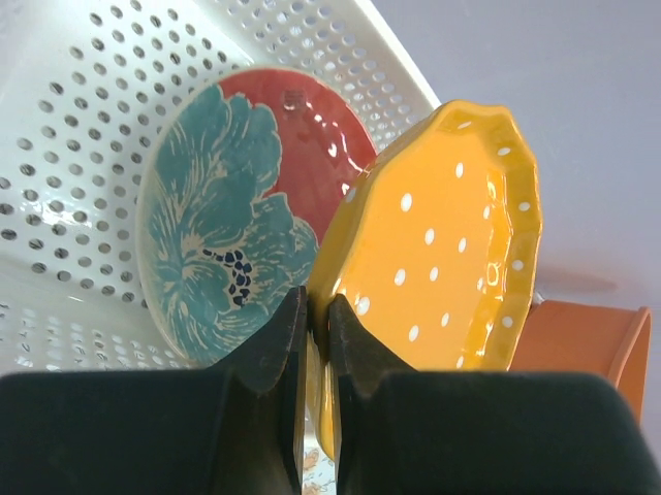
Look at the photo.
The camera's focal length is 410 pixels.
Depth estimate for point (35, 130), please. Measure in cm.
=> 19.7 cm or so.
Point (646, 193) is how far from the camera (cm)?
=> I'd estimate 38.0 cm.
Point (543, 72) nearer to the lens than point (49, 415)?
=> no
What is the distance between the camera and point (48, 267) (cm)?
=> Roughly 20.7 cm from the viewpoint.
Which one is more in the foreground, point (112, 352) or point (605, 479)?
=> Point (605, 479), it seems.
